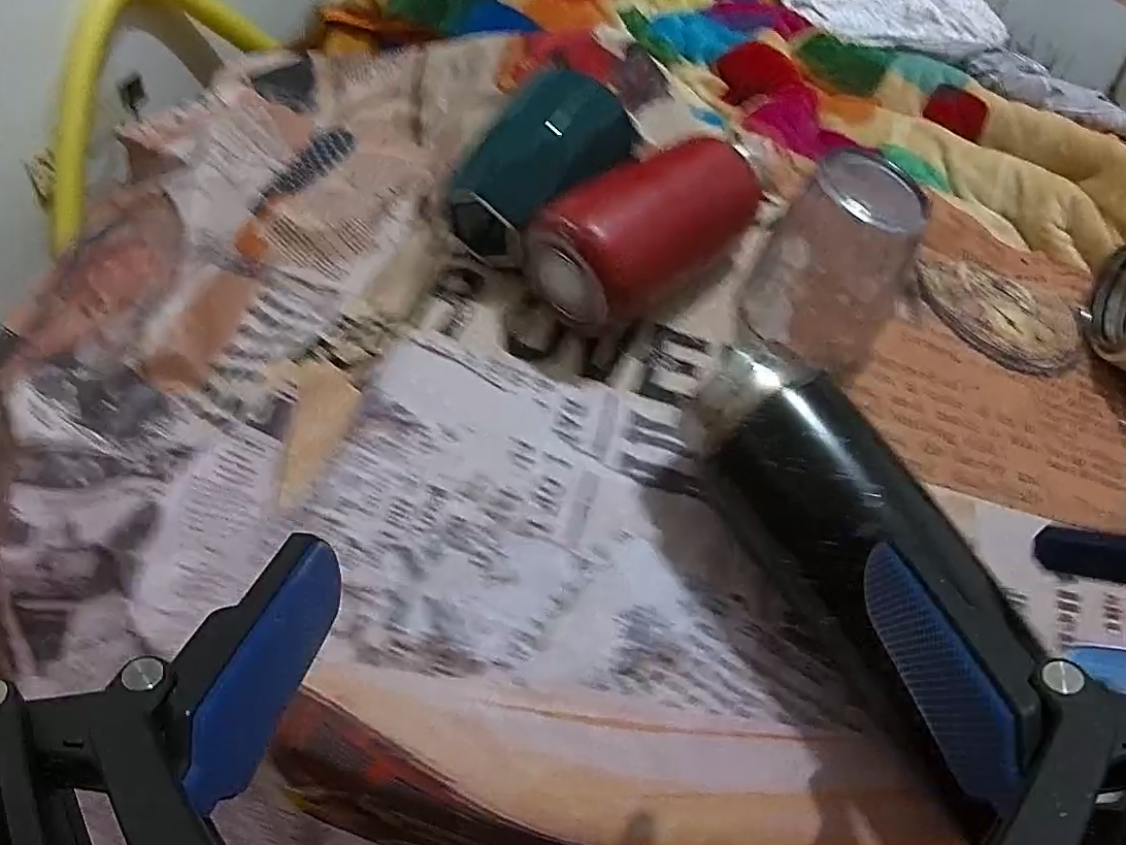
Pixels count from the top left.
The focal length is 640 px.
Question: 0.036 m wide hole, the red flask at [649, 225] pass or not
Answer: no

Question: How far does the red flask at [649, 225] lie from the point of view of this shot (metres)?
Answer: about 0.258 m

